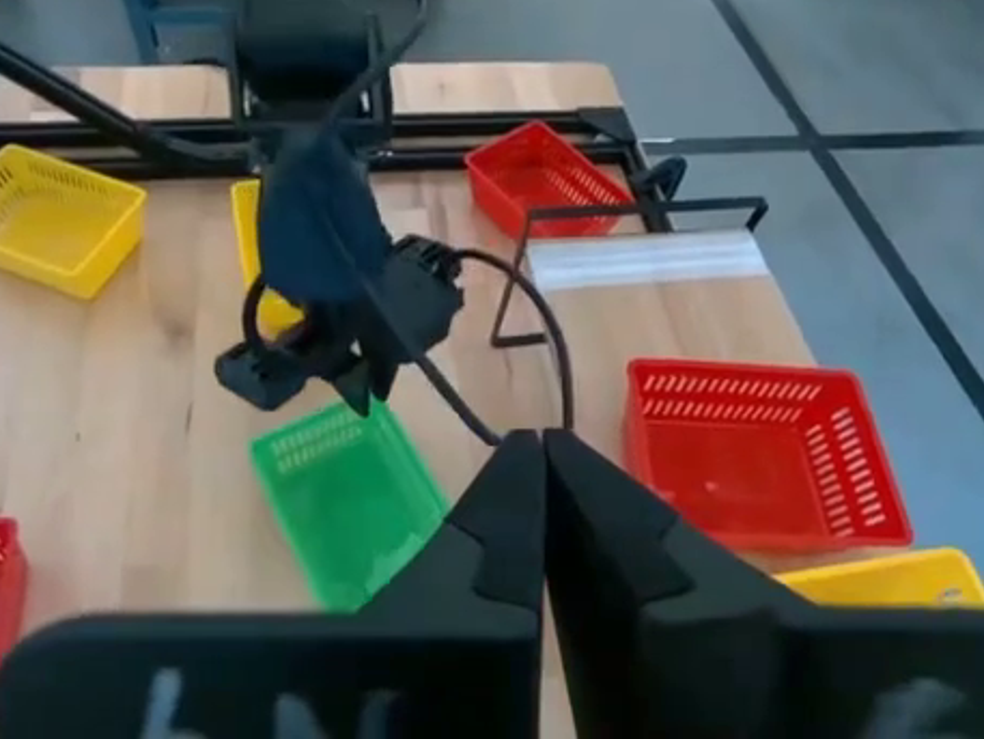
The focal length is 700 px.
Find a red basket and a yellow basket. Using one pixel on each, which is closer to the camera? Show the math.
Red basket: at (752, 438), depth: about 48.3 cm
Yellow basket: at (39, 218), depth: about 67.9 cm
Compare the depths: 48.3 < 67.9
Closer to the camera: red basket
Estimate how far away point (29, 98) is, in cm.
77.8
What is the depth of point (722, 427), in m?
0.48
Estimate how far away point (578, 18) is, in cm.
237.1
